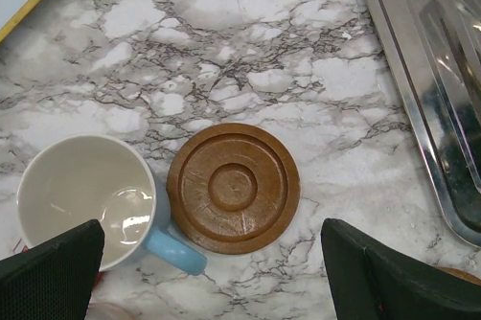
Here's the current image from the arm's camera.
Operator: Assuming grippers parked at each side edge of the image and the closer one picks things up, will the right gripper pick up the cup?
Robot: no
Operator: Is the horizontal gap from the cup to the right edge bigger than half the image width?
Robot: yes
